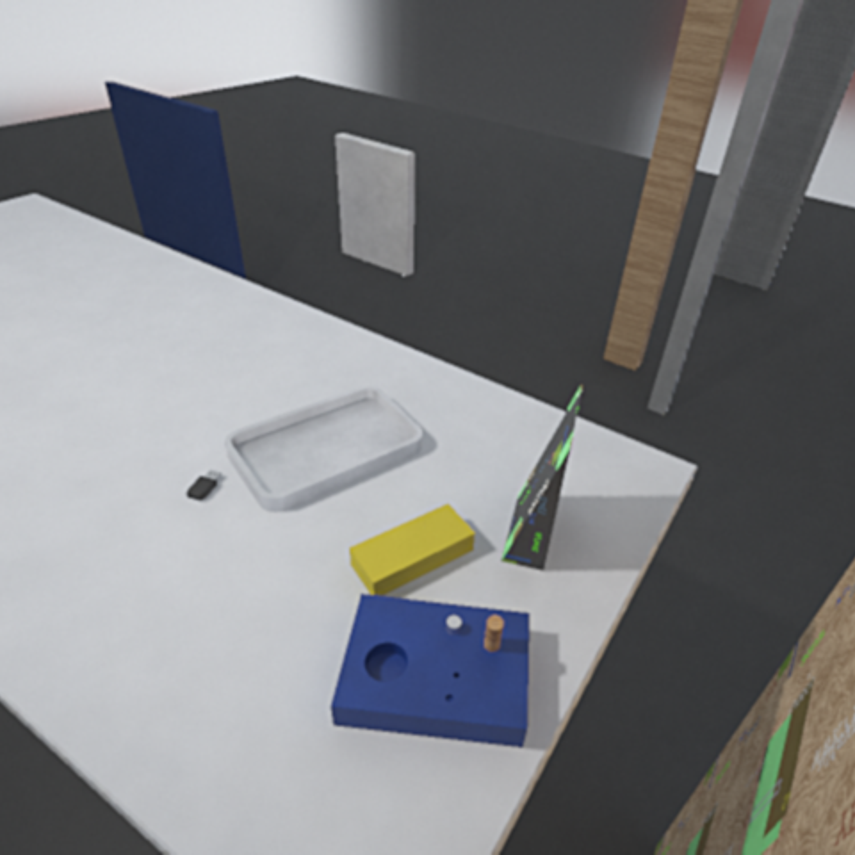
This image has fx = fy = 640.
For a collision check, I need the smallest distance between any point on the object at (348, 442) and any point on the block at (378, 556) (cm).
8.9

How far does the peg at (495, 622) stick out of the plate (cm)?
2.8

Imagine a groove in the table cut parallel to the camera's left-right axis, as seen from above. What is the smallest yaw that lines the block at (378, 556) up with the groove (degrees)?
32

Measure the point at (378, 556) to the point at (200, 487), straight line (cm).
19.6

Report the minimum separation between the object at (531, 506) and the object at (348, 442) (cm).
11.7

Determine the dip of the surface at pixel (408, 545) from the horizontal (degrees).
0

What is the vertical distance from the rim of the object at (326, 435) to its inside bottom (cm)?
1.3

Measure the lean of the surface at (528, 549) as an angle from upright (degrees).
0

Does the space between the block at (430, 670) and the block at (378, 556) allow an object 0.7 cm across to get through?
yes

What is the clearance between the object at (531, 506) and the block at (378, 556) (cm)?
2.6

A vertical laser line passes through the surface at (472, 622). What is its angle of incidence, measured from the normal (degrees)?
0

